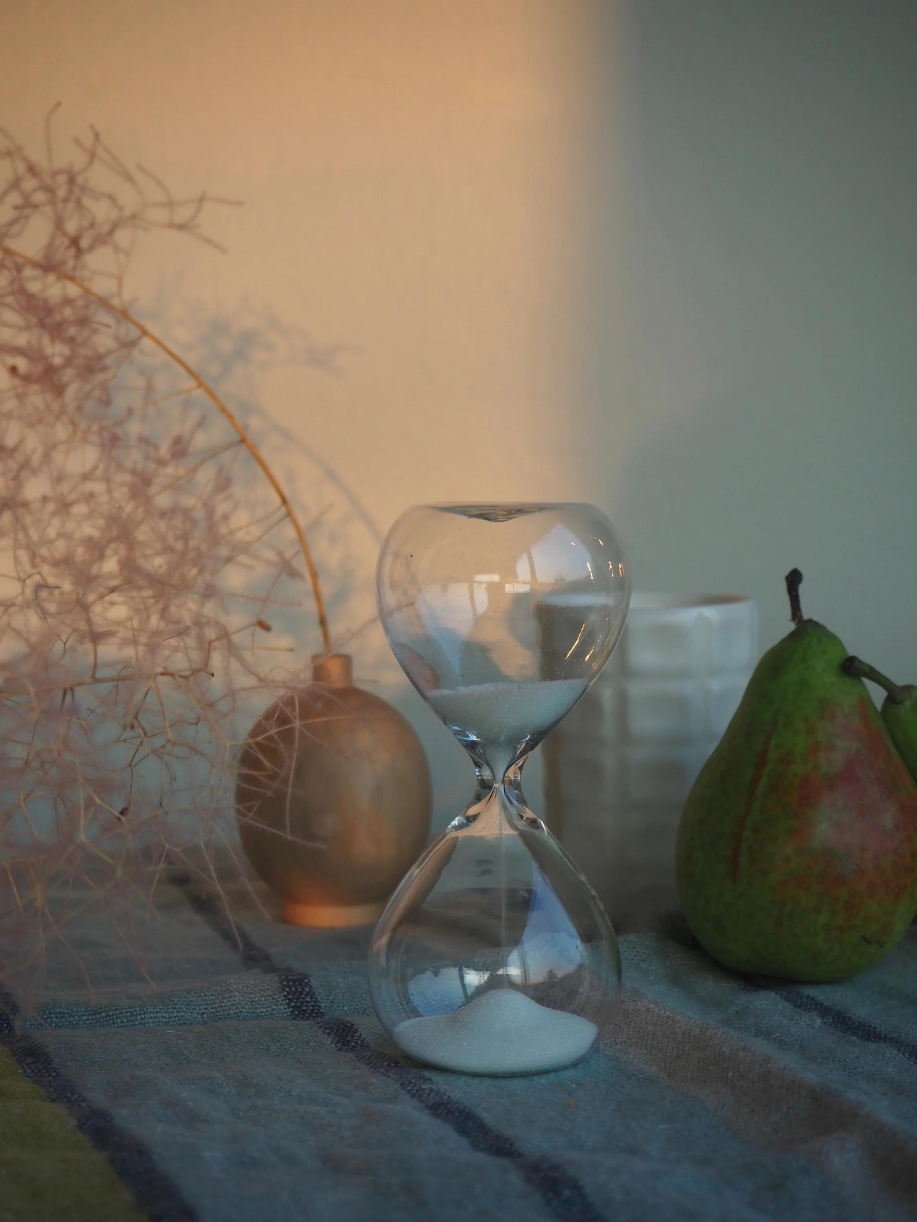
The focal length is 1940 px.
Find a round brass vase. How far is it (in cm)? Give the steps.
Location: (331, 798)
Edges: (331, 654), (334, 925)
Size in pixels = √((334 - 331)² + (925 - 654)²) = 271 px
Real size ≈ 8.8 cm
Distance = focal length · real size / size in pixels = 1940 · 8.8 / 271 = 63.0 cm
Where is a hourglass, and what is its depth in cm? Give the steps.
Location: (497, 862)
Edges: (491, 1072), (506, 505)
Size in pixels = √((506 - 491)² + (1072 - 505)²) = 567 px
Real size ≈ 14.7 cm
Distance = focal length · real size / size in pixels = 1940 · 14.7 / 567 = 50.3 cm
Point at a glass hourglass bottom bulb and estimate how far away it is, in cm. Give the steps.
Location: (494, 949)
Edges: (494, 1072), (497, 786)
Size in pixels = √((497 - 494)² + (1072 - 786)²) = 286 px
Real size ≈ 7.4 cm
Distance = focal length · real size / size in pixels = 1940 · 7.4 / 286 = 50.2 cm
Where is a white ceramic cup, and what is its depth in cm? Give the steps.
Location: (646, 743)
Edges: (594, 887), (702, 596)
Size in pixels = √((702 - 594)² + (887 - 596)²) = 310 px
Real size ≈ 10.3 cm
Distance = focal length · real size / size in pixels = 1940 · 10.3 / 310 = 64.5 cm
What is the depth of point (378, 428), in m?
0.777
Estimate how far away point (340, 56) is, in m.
0.754
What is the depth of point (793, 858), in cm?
55.1
